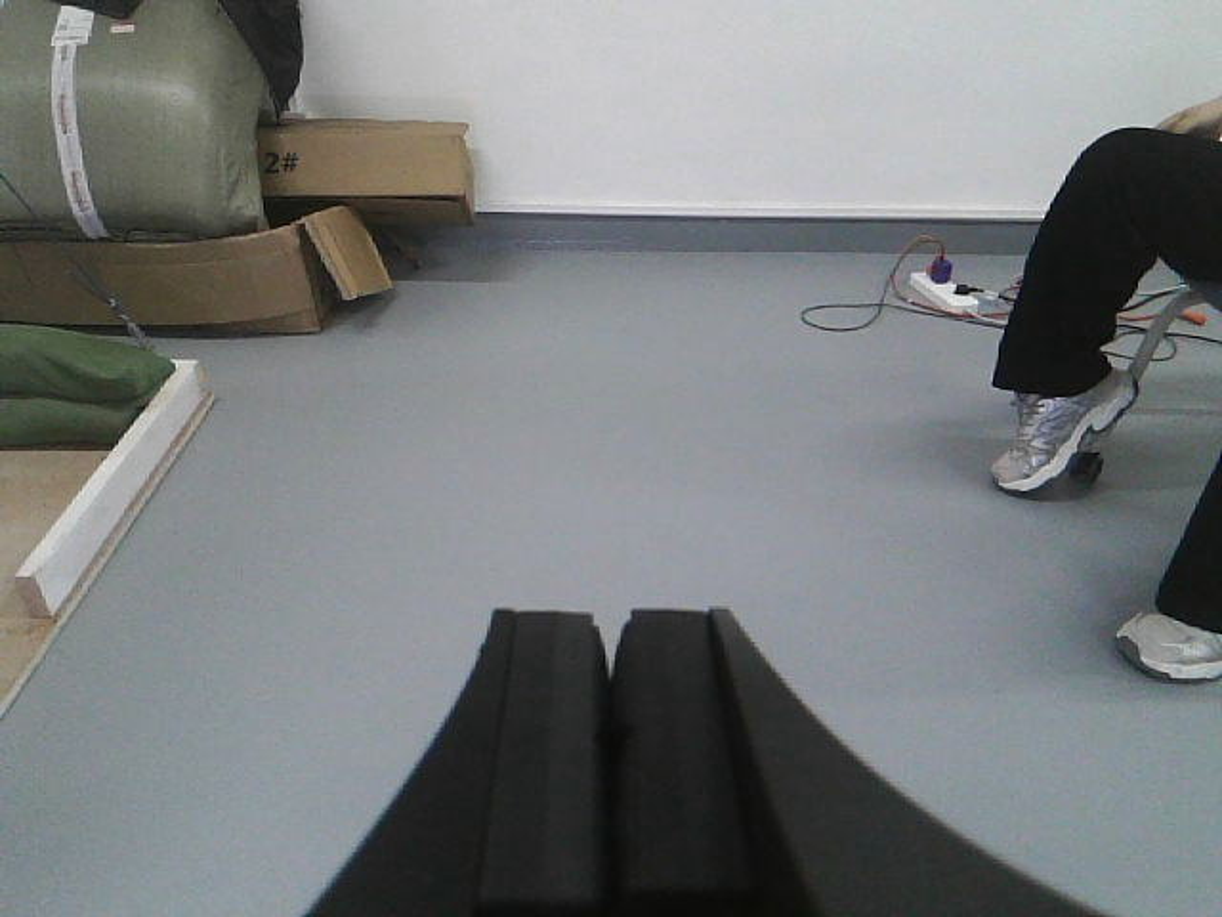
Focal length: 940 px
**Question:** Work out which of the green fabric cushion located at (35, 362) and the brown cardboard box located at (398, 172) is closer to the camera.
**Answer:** The green fabric cushion.

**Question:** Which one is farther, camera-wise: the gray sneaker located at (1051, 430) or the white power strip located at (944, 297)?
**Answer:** The white power strip is the farther one.

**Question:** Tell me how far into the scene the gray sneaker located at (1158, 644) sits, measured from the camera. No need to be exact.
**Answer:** Looks like 1.34 m.

